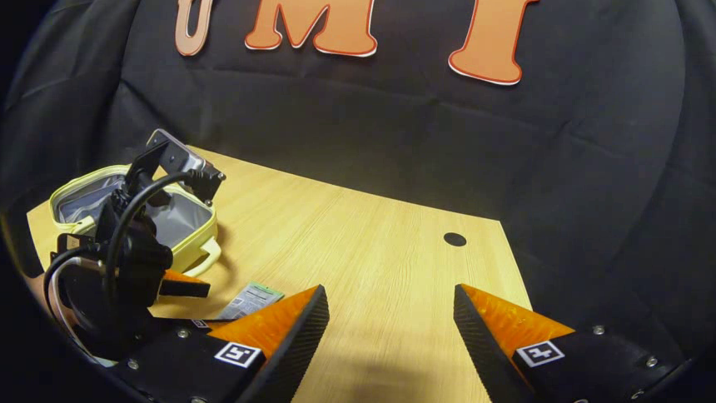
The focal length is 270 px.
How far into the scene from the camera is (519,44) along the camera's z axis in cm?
36.7

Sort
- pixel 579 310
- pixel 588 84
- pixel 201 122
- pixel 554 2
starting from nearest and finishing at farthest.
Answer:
pixel 554 2, pixel 588 84, pixel 579 310, pixel 201 122

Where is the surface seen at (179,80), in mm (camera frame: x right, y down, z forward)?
(-622, -428, 657)

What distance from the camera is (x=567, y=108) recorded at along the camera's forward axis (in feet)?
1.329

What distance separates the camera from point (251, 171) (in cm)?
73.4

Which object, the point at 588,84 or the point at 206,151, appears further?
the point at 206,151

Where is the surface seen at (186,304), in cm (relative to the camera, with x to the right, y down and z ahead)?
(-25.4, 17.7, 30.4)

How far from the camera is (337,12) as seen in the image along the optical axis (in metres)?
0.434

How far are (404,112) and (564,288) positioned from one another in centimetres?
72.6

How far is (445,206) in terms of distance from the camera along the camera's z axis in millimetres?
651

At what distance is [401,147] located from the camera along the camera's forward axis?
1.938 ft

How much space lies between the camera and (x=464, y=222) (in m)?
0.613

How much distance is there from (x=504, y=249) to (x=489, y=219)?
13.0 centimetres

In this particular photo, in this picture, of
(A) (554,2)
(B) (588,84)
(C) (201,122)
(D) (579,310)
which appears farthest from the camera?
(C) (201,122)

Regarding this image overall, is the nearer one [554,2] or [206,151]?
[554,2]

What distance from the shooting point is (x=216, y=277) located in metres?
0.370

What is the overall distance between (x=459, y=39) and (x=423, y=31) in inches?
2.96

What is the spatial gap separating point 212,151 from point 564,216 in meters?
1.070

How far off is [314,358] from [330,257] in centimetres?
21.7

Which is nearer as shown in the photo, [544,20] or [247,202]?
[544,20]

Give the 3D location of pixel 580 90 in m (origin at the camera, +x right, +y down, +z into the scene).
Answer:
(0.469, -0.256, 0.369)

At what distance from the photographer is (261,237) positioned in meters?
0.484

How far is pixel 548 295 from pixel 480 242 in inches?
14.77
